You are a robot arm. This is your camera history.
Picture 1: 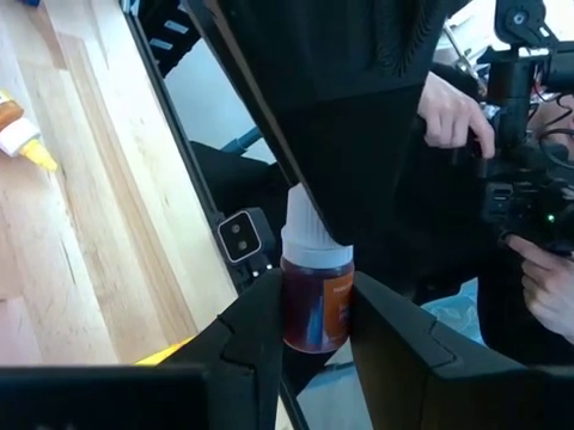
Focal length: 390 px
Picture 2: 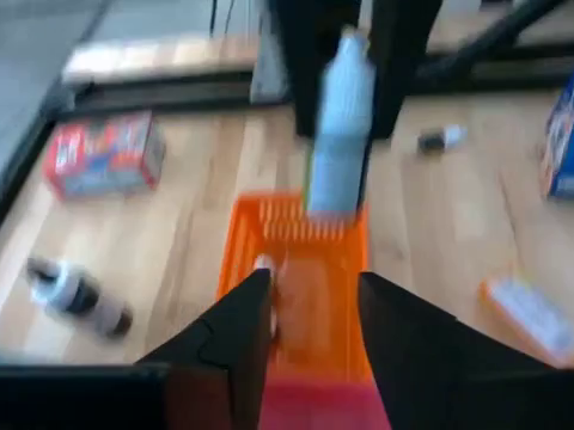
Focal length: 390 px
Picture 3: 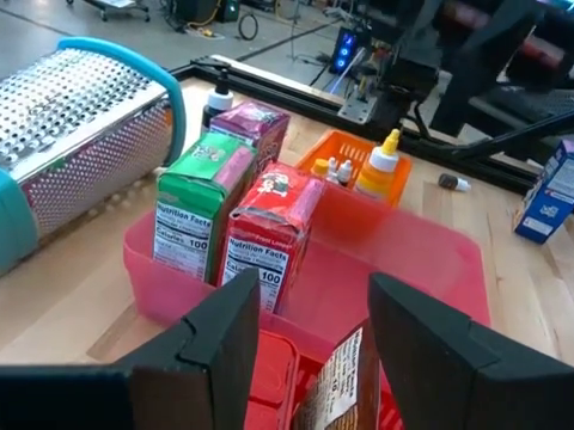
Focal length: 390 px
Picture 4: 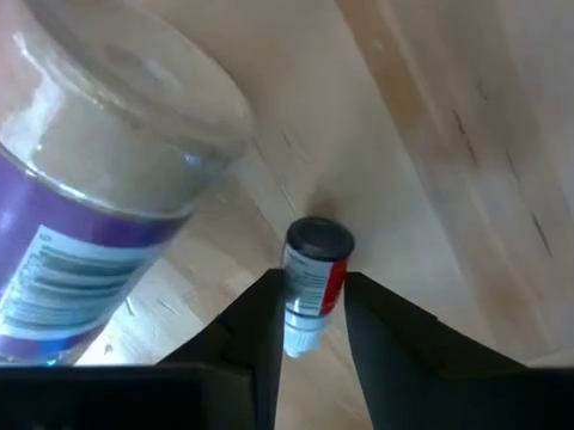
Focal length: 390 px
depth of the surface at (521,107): 9.5 cm
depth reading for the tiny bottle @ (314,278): 10.4 cm
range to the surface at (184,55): 8.7 cm
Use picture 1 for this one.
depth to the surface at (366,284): 9.5 cm
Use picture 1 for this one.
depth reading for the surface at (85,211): 31.0 cm
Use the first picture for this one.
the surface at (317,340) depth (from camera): 9.4 cm
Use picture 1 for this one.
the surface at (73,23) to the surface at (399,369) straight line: 46.3 cm
